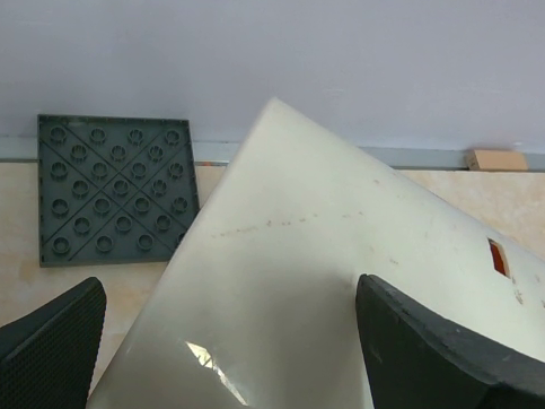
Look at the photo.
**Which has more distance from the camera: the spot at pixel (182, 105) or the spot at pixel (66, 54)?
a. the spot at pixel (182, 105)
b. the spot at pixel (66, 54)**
a

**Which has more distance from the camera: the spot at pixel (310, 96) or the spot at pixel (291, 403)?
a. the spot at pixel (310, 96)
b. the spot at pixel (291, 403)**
a

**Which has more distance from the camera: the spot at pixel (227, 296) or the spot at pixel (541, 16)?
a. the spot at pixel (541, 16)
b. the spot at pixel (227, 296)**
a

